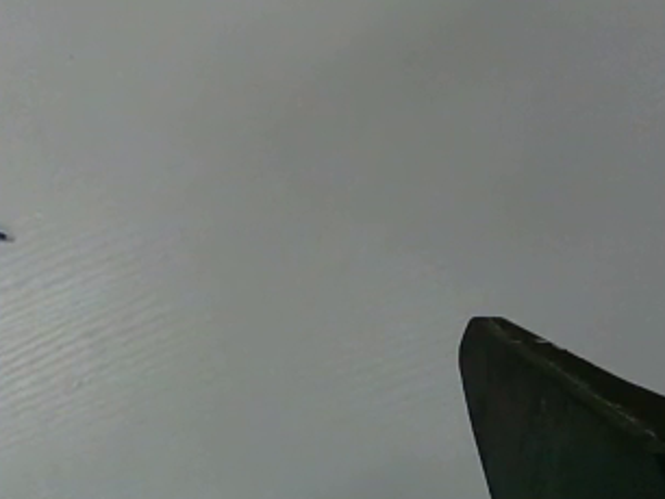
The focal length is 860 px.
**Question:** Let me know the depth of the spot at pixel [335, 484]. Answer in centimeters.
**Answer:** 30.9

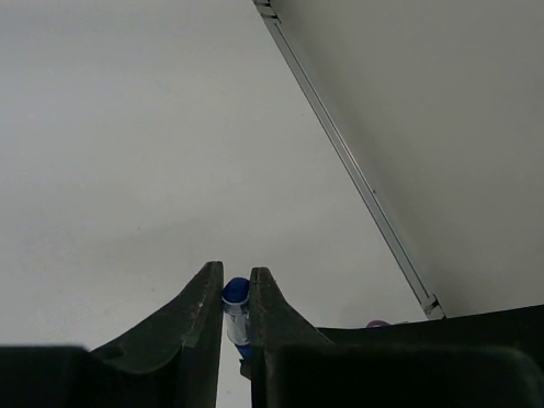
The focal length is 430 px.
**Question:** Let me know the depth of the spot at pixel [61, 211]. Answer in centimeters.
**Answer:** 41.4

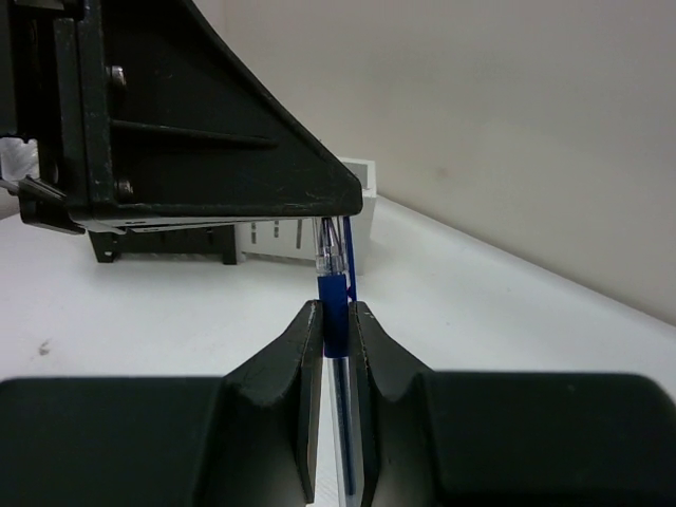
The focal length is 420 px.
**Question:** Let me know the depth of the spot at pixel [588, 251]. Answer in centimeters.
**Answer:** 60.1

